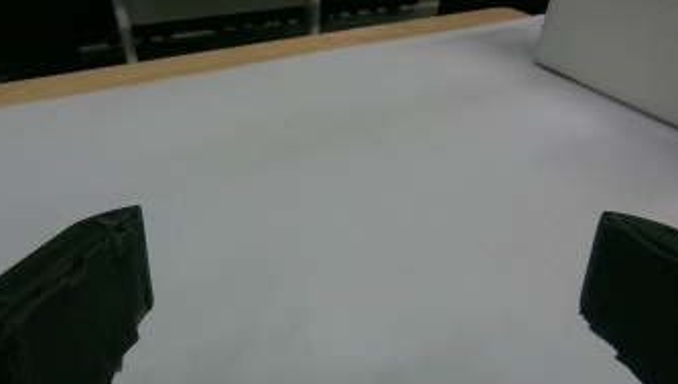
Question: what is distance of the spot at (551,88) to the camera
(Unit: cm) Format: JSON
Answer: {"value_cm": 43.8}

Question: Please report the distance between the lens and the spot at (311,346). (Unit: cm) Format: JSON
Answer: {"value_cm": 19.3}

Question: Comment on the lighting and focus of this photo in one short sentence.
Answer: The lighting is rather dim and the image is soft, with little fine detail.

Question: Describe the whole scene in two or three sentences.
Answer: A mostly empty, pale surface with a light wood-coloured edge fills the view, with two dark gripper fingers reaching in from the lower left and lower right. Part of a plain, light grey or white box-like object sits at the upper right. The background beyond the far edge is dark, with some indistinct structures.

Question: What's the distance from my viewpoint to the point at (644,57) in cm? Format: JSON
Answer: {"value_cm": 38.8}

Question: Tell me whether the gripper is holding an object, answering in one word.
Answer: No

